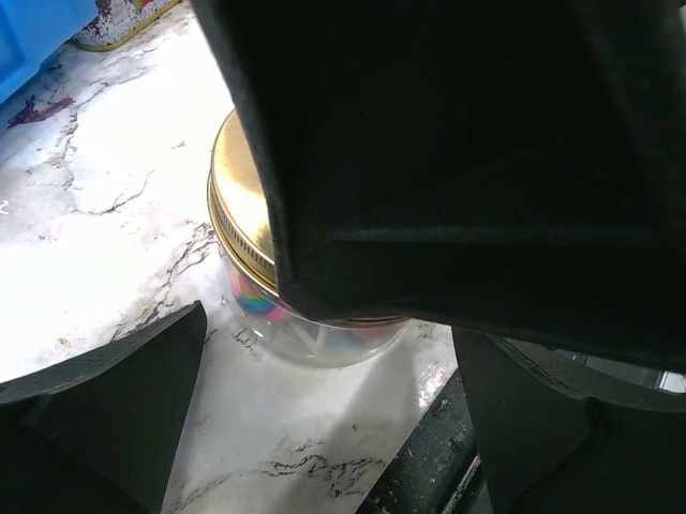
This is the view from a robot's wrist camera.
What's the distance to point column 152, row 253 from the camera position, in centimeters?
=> 16.6 cm.
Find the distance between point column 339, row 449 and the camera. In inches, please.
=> 5.8 in.
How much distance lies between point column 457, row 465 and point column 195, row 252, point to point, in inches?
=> 5.2 in.
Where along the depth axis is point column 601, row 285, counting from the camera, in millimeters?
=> 53 mm.
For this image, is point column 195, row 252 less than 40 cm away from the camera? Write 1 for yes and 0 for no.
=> 1
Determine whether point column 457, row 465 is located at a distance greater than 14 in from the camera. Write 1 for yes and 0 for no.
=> 0
